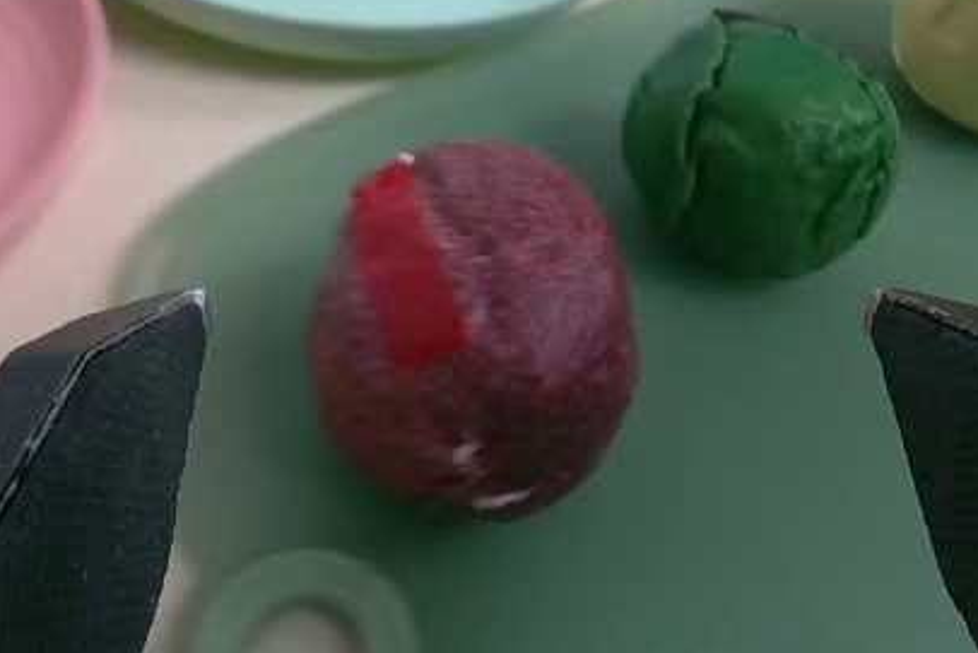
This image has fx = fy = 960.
which way does the green ball need to move to get to the red fruit at pixel <470, 338>? left or right?
[1] right [2] left
Answer: 2
Direction in the image for moving the green ball to the red fruit at pixel <470, 338>? Pick up or down.
[1] down [2] up
Answer: 1
In this gripper camera view, is the red fruit at pixel <470, 338> narrow enough to fit between fingers that open to 30 millimetres?
[1] Yes [2] No
Answer: 2
Is the green ball more than 100 millimetres wide?
[1] Yes [2] No
Answer: 2
